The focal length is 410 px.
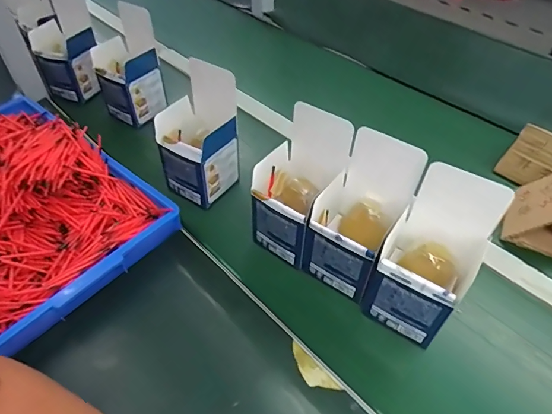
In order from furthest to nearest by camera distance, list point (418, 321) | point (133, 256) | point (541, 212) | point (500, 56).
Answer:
point (500, 56) → point (541, 212) → point (133, 256) → point (418, 321)

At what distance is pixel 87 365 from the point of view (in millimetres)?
453

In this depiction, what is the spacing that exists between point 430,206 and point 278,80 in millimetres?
935

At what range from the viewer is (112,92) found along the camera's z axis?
74.1 centimetres

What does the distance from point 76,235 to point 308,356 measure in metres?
0.326

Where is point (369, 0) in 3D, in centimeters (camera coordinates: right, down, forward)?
(24.6, -54.6, 108.7)

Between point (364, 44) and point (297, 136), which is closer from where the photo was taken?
point (297, 136)

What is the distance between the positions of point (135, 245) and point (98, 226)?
74mm

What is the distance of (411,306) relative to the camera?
0.438 meters

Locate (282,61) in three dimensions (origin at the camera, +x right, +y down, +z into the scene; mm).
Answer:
(18, -441, 1240)

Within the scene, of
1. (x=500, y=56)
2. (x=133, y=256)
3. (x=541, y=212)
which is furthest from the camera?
(x=500, y=56)

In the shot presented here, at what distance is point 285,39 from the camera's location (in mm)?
1153

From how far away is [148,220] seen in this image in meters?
0.538

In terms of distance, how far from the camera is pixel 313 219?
1.521ft

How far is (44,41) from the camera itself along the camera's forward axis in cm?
76.4

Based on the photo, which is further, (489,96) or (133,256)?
(489,96)

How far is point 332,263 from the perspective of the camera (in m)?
0.489

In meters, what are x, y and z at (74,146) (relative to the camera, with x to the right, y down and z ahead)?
(-0.280, -0.084, 0.554)

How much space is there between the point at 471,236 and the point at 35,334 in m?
0.482

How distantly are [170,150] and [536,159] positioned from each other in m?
0.539

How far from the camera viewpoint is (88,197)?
54.4 centimetres

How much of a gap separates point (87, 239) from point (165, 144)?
164 millimetres

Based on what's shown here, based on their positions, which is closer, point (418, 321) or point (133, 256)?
point (418, 321)
